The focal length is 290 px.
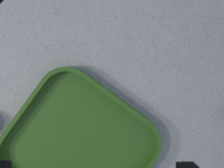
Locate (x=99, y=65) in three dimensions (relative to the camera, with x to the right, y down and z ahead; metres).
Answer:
(-0.014, -0.021, 0.337)

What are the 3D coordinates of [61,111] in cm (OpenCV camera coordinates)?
(-5.7, 3.1, 33.8)

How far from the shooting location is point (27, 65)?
0.34m

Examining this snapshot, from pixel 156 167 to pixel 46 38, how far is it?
7.68 inches

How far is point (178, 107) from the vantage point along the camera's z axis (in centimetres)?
33.9

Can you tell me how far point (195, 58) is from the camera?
335 millimetres

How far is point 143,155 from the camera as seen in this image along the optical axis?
340mm

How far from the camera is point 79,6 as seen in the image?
0.33 m

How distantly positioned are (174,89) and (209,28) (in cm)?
8.0

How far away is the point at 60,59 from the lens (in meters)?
0.34

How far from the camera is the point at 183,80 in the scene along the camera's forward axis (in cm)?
33.7

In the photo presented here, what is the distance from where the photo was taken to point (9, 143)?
1.120 ft

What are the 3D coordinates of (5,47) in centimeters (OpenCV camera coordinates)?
(-12.2, -4.2, 33.8)

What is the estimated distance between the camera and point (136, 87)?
33.8 centimetres
